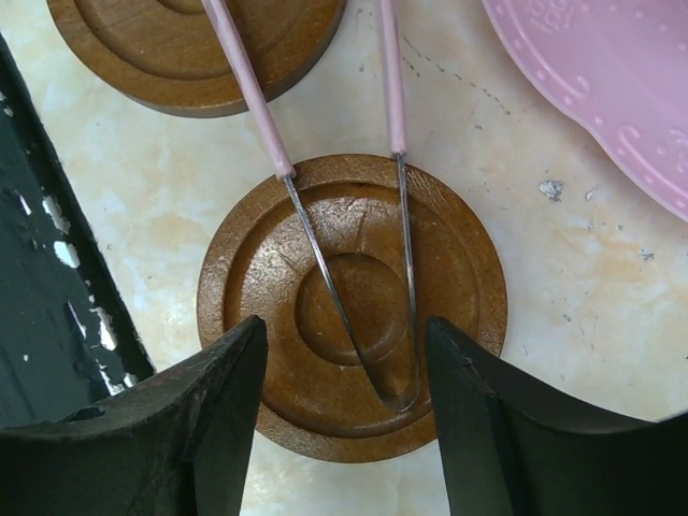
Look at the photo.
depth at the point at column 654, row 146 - 156 mm
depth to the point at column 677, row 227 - 168 mm
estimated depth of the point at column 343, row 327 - 168 mm
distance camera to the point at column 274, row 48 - 165 mm
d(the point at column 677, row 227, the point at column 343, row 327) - 130 mm
